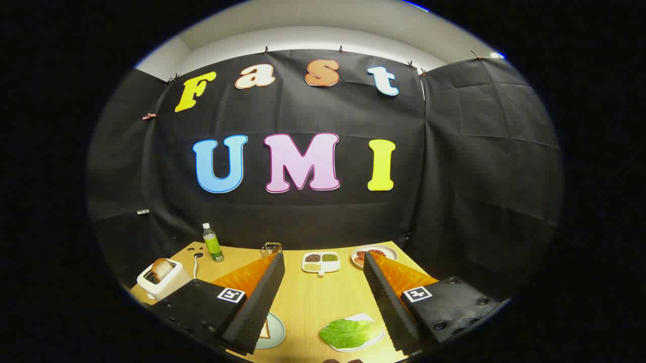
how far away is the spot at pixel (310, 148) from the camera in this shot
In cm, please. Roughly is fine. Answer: 78 cm
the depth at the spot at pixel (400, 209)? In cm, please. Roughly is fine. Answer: 92 cm
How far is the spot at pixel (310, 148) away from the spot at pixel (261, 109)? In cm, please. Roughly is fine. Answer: 36 cm
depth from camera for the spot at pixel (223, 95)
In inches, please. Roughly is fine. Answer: 26 in
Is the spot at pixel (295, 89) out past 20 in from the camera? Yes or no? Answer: yes
